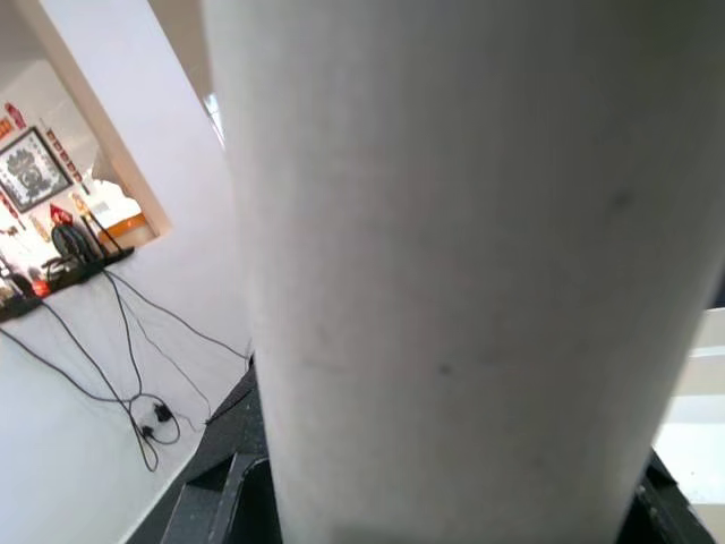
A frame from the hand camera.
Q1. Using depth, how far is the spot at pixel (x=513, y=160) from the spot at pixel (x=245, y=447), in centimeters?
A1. I get 5.2 centimeters.

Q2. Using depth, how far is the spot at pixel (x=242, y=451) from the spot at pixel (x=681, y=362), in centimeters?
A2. I get 6.1 centimeters.

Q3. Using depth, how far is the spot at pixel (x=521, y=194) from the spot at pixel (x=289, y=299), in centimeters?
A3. I get 2.7 centimeters.

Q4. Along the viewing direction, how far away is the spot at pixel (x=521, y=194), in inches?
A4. That's 1.6 inches.

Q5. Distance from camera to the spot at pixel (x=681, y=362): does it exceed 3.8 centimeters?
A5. Yes

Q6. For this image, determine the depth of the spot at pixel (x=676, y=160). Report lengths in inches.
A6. It's 1.6 inches away.

